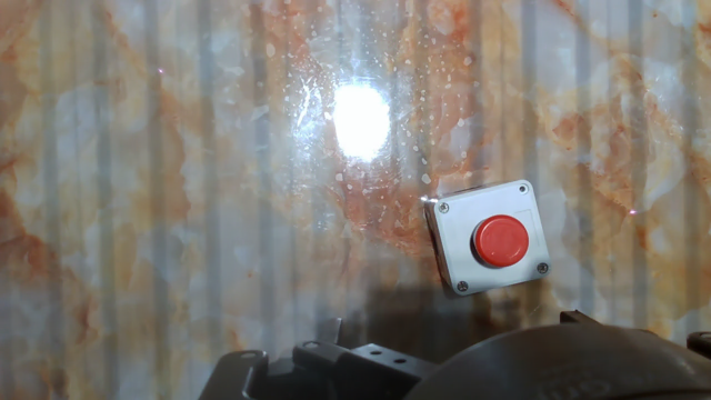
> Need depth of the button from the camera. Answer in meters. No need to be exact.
0.34
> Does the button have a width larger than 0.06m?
nope
